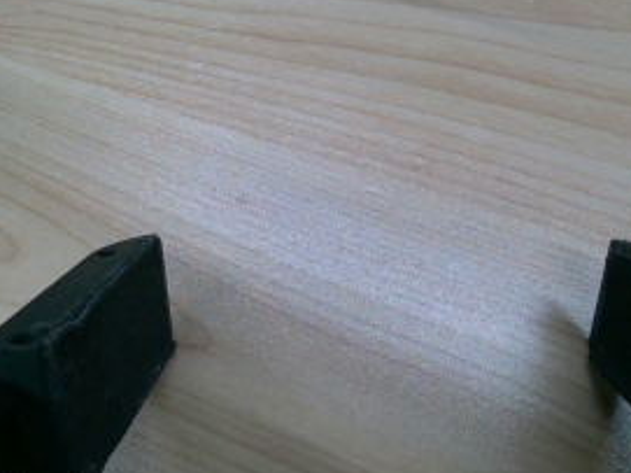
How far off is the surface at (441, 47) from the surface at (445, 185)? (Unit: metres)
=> 0.044 metres
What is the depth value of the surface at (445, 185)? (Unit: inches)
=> 4.5 inches
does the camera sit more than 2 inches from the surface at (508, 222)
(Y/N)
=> Y
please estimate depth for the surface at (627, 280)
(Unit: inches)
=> 3.1 inches
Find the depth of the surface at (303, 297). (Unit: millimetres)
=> 104 millimetres
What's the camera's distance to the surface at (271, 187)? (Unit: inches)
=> 4.6 inches
